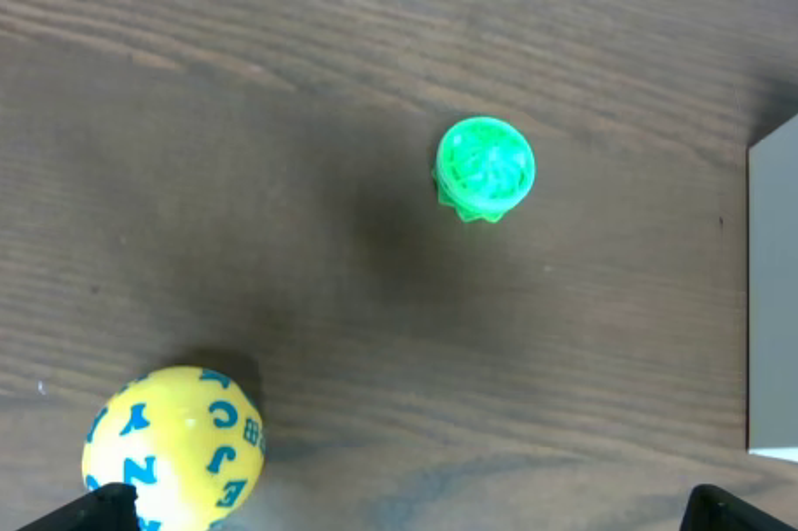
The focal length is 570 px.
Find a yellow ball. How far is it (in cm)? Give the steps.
Pixel: (175, 439)
Opposite edges: (114, 396), (242, 502)
Apparent span = √((242 - 114)² + (502 - 396)²) = 166 px
True span ≈ 6.1 cm
Depth = focal length · true span / apparent span = 570 · 6.1 / 166 = 20.9 cm
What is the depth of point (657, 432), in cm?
29.3
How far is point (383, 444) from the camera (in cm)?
27.0
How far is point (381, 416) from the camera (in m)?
0.273
